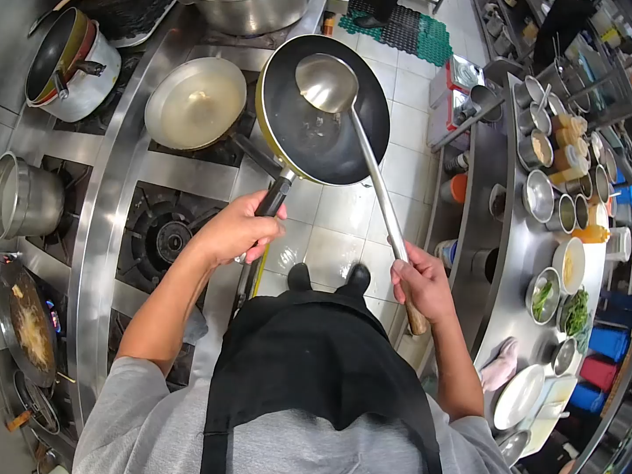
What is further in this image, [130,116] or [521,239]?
[521,239]

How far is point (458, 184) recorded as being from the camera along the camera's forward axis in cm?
119.4

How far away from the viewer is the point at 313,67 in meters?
0.42

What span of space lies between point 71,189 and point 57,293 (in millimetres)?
316

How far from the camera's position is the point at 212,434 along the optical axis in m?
0.17

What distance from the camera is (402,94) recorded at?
146.5cm

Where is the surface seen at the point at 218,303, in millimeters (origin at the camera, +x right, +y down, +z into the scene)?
(-244, 170, 640)

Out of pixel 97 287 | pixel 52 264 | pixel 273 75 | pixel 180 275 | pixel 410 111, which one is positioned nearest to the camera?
pixel 180 275

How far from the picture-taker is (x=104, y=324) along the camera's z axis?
0.61 metres

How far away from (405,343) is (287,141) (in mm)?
1166

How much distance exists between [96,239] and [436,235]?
4.706 ft

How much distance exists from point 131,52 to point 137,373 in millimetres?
870

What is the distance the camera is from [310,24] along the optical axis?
691 millimetres

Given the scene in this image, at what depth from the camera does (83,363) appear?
528mm

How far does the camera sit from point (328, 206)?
1419mm

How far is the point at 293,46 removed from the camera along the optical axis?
413mm

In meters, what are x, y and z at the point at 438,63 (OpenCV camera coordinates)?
(0.908, -1.203, 1.474)

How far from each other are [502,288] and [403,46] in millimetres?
1686

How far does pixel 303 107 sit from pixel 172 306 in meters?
0.42

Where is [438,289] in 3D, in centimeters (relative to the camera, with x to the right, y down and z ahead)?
(19.1, 8.1, 38.3)

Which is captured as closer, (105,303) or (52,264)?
(52,264)

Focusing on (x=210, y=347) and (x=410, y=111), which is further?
(x=410, y=111)

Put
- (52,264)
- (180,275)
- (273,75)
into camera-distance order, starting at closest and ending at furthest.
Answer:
(180,275) < (273,75) < (52,264)
